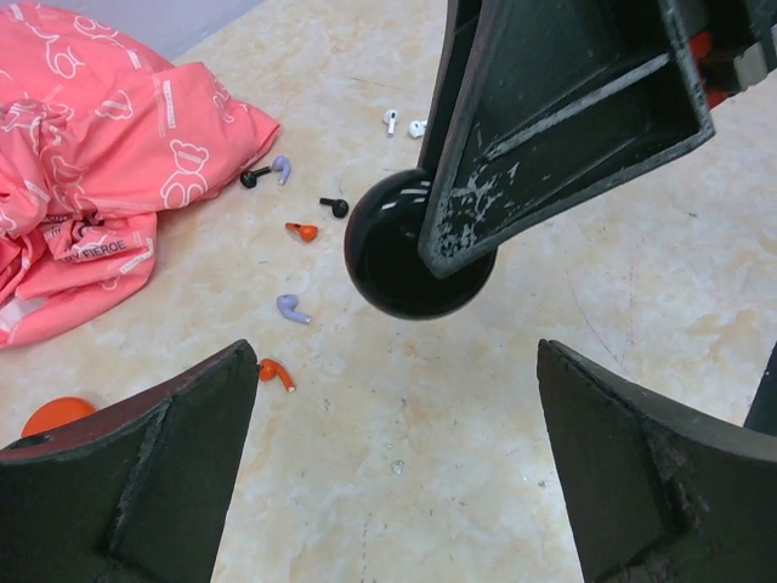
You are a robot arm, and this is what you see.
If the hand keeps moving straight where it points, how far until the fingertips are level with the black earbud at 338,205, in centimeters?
25.0 centimetres
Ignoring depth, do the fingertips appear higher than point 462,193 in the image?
no
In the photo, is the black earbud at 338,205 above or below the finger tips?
above
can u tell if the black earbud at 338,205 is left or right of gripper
left
